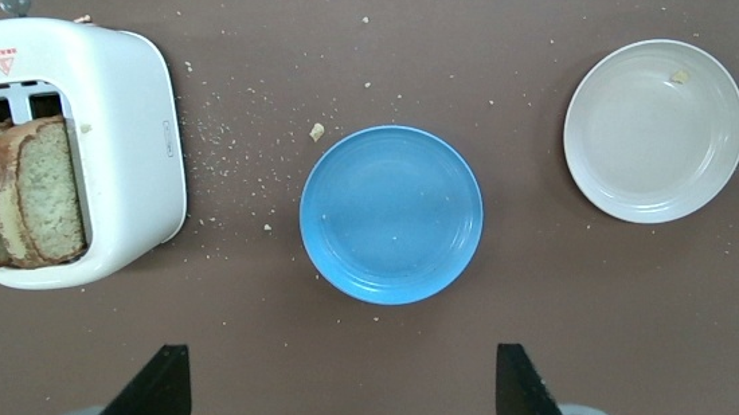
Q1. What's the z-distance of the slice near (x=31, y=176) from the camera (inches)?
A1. 14.7

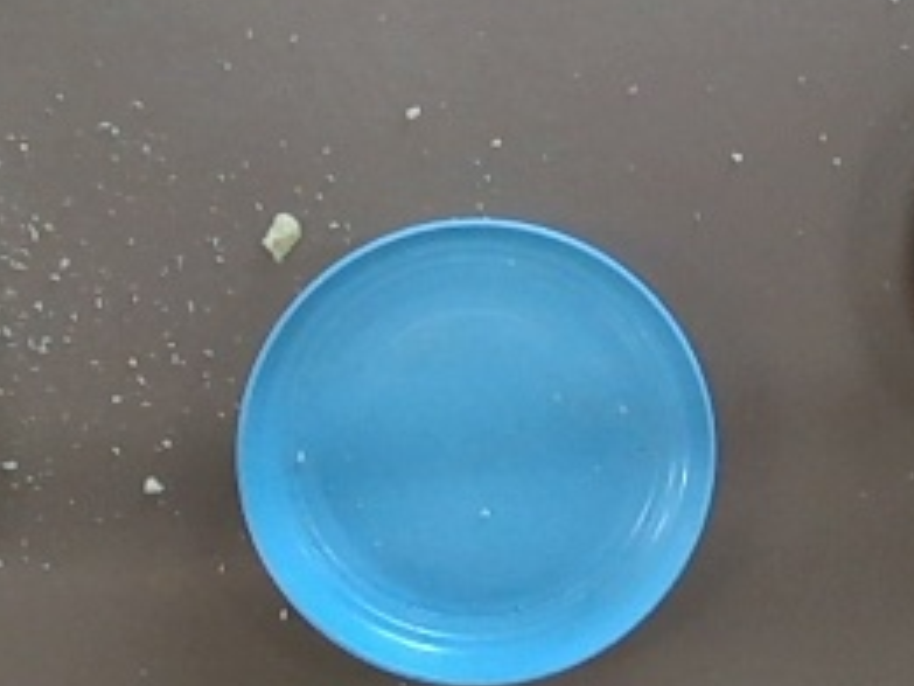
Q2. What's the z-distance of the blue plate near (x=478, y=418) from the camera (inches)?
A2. 22.7

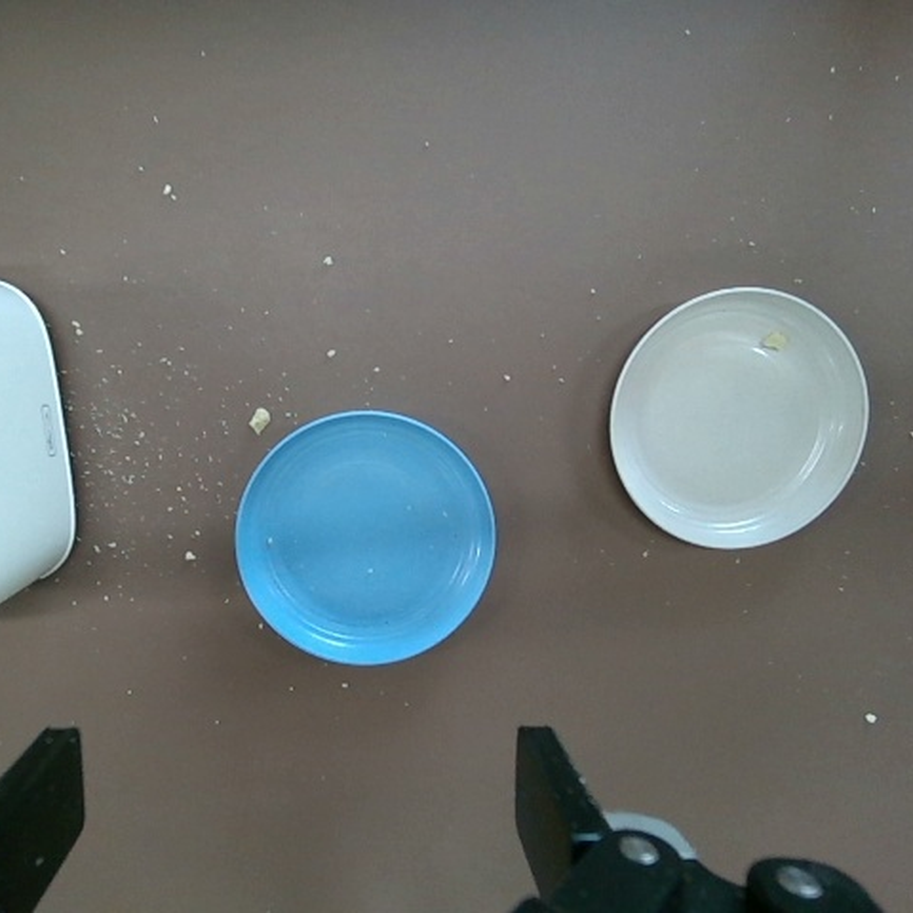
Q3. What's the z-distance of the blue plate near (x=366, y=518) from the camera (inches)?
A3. 22.7

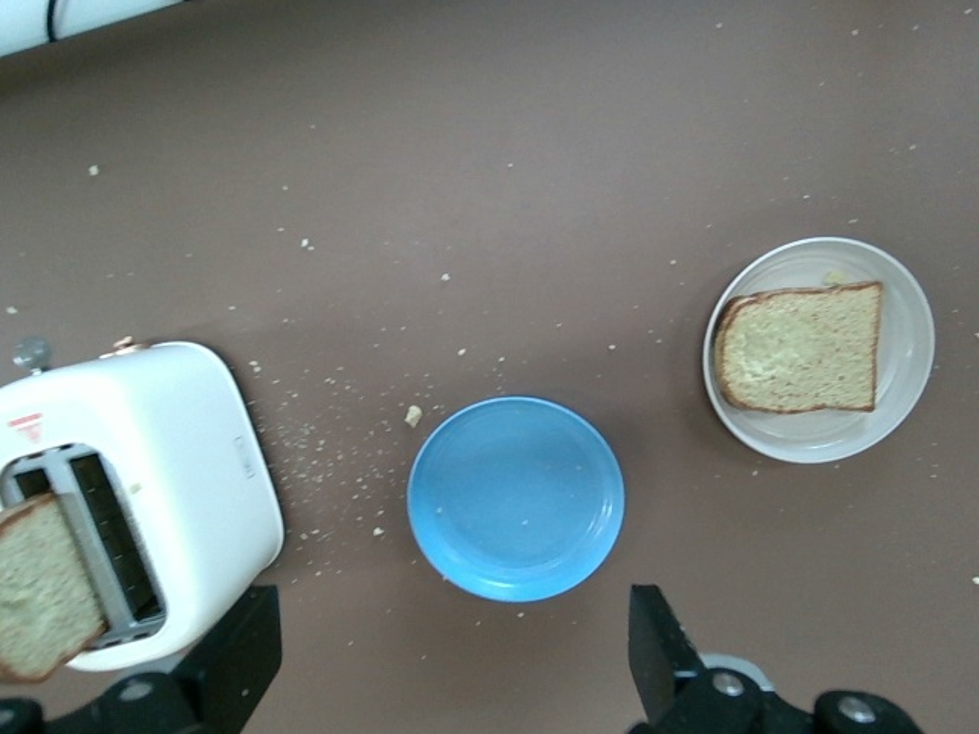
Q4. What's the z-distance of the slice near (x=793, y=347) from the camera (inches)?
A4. 20.2

